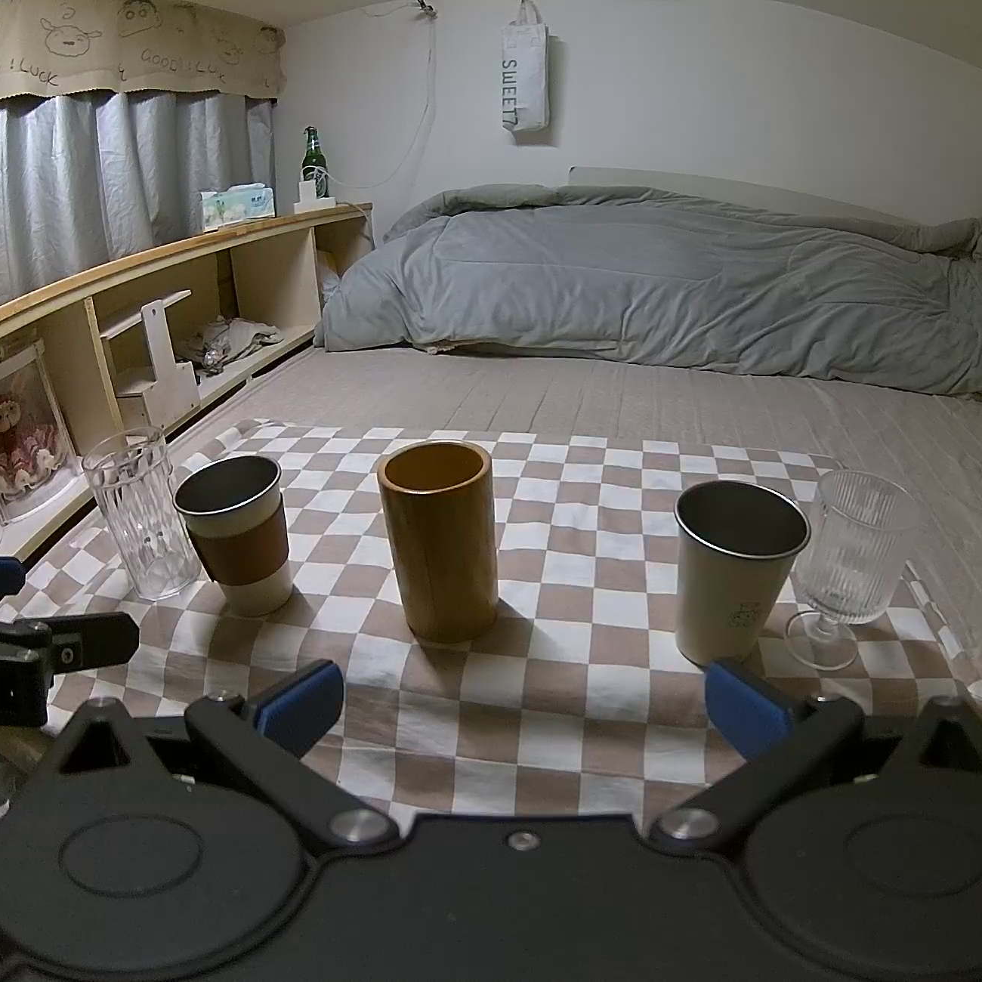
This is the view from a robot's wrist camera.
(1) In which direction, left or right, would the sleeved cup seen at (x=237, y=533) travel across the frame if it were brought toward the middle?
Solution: right
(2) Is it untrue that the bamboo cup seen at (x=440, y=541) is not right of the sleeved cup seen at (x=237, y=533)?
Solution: yes
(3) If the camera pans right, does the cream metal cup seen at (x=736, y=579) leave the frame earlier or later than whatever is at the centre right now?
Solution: later
